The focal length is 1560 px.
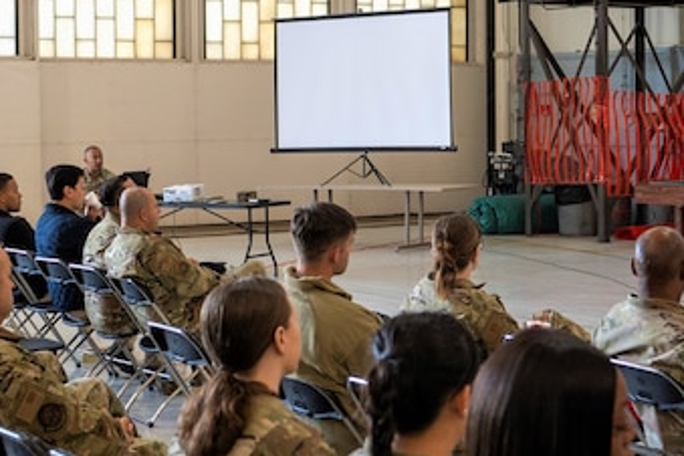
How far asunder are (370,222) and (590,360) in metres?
17.3

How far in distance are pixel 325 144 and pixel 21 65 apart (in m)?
3.68

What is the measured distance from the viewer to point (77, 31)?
59.6 feet

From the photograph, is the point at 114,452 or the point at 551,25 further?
the point at 551,25

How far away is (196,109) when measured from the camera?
18781mm

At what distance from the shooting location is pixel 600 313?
35.1 feet

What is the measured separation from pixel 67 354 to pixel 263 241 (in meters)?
8.52

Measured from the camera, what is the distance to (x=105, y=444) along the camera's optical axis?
4.37m

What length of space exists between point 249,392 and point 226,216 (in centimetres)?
1571

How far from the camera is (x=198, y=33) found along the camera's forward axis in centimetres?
1870

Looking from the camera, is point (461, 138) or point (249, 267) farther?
point (461, 138)

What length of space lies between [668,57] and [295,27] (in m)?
4.54

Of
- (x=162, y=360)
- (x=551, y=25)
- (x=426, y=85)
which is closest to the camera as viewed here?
(x=162, y=360)

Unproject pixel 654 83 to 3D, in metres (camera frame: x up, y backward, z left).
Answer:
(1.72, -18.35, -3.73)

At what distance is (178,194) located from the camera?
14.9 m

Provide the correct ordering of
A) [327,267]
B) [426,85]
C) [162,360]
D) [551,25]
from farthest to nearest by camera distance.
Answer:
[551,25]
[426,85]
[162,360]
[327,267]

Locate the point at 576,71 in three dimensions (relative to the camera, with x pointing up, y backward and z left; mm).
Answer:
(1949, -19225, -2914)

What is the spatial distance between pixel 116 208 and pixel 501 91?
11533 millimetres

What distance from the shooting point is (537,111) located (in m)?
17.6

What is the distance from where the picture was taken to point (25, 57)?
17737 millimetres

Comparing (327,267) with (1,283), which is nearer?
(1,283)

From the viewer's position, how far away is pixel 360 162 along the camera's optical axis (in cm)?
1974

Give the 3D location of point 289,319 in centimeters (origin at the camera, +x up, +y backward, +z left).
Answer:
(-20, -342, 11)
